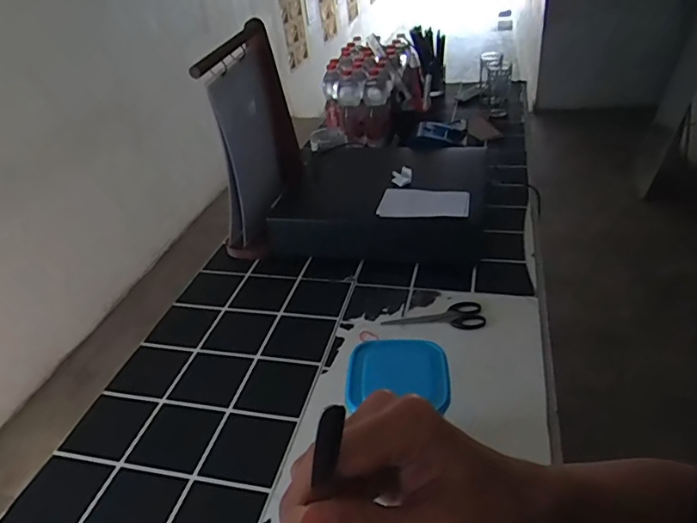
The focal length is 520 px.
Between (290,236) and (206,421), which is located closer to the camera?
(206,421)

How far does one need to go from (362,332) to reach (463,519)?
554mm

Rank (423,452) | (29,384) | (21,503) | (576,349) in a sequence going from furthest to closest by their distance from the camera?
(29,384) → (576,349) → (21,503) → (423,452)

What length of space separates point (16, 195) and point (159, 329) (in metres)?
1.73

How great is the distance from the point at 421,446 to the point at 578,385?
71.09 inches

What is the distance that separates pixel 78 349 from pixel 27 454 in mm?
528

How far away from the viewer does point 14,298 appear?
2.05 m

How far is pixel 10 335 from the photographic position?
6.637 ft

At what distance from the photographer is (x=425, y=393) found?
0.50 meters

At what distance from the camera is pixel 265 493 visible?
1.913 ft

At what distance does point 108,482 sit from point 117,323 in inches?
74.34

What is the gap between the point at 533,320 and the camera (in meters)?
0.78

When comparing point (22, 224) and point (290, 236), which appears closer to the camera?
point (290, 236)

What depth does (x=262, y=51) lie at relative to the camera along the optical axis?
925 millimetres

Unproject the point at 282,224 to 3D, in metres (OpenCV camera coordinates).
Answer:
(-0.118, -0.067, 0.930)

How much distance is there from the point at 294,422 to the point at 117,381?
0.28 metres

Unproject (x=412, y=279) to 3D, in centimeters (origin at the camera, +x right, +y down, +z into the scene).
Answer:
(10.8, 3.1, 88.0)

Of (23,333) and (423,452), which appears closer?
(423,452)

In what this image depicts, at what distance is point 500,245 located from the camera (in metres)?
0.89

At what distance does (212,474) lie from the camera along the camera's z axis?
0.61 m

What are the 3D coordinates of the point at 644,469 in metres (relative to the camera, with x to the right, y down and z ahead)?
(0.212, 0.149, 0.373)

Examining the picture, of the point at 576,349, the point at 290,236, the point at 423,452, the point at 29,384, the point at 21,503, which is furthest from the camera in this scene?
the point at 29,384

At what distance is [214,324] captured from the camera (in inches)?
32.56
